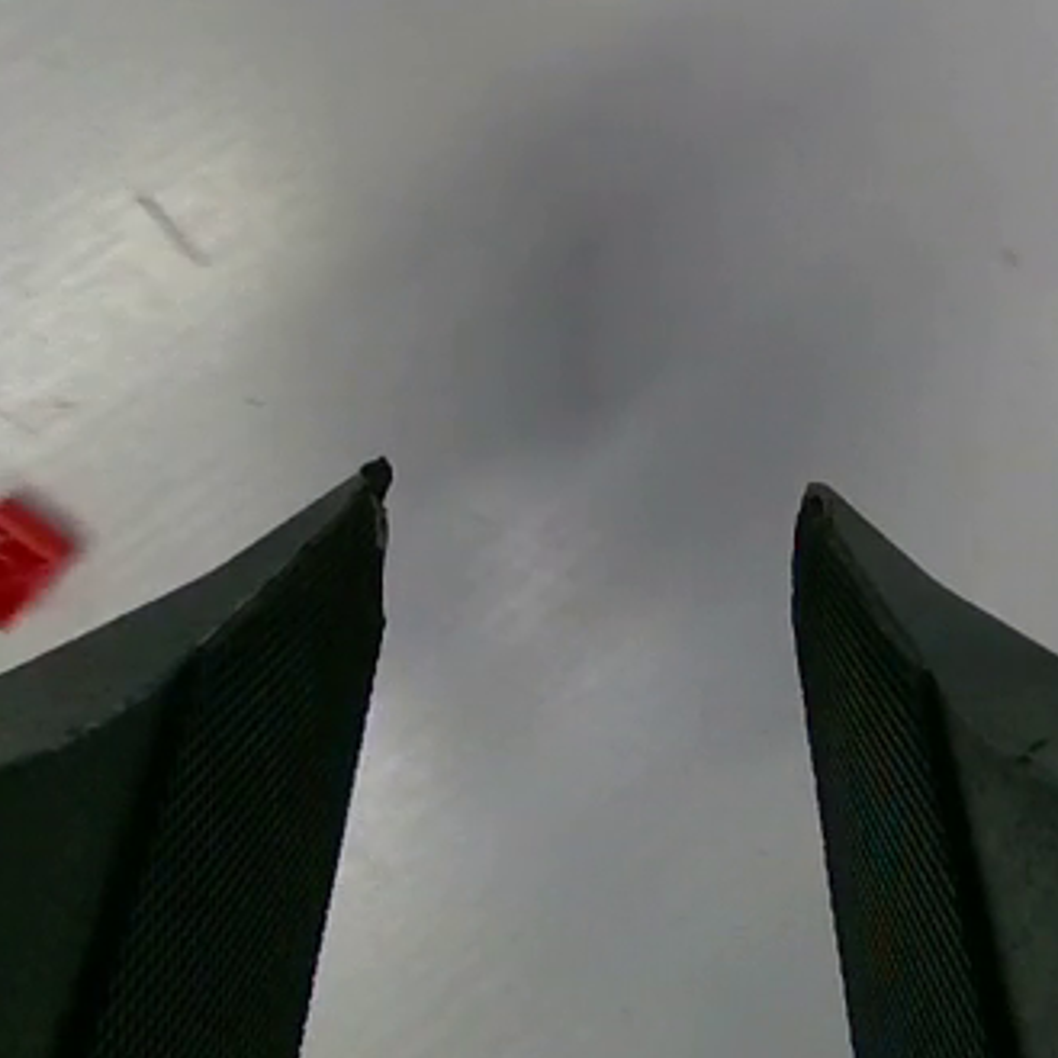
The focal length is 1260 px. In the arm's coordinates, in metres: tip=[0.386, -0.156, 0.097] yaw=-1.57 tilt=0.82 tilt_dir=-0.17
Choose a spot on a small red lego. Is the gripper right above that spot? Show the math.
Small red lego: pixel (14, 551)
Going straight down, the gripper lands at: (525, 410)
Gap right in the picture ≈ -0.090 m
Gap up in the picture ≈ -0.024 m
Picture right, in the arm's axes = (cos(yaw), sin(yaw)) = (cos(-1.57), sin(-1.57)) = (0.001, -1.000)
Picture up, in the arm's axes = (-sin(yaw), cos(yaw)) = (1.000, 0.001)
Move = gap right · picture right + gap up · picture up = -0.090 · (0.001, -1.000) + (-0.024) · (1.000, 0.001) = (-0.024, 0.090) m
New position = tip + move = (0.386, -0.156) + (-0.024, 0.090) = (0.362, -0.066) m
Distance to move = √((-0.024)² + 0.090²) = 0.093 m
Lined up (within 0.02 m)? 0.093 ≥ 0.02, so no
